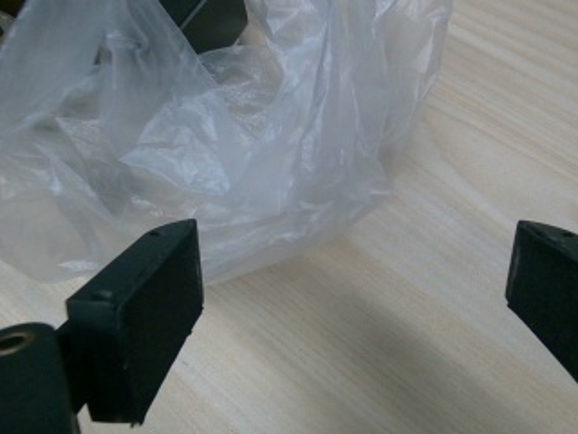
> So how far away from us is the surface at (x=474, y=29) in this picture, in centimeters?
approximately 19 centimeters
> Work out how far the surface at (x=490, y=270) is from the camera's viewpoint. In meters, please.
approximately 0.15 meters
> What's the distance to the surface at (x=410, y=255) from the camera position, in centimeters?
approximately 16 centimeters
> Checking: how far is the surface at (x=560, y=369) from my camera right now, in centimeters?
approximately 14 centimeters
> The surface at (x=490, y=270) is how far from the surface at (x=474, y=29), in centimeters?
approximately 12 centimeters
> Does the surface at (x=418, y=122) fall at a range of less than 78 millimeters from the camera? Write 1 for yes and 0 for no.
0
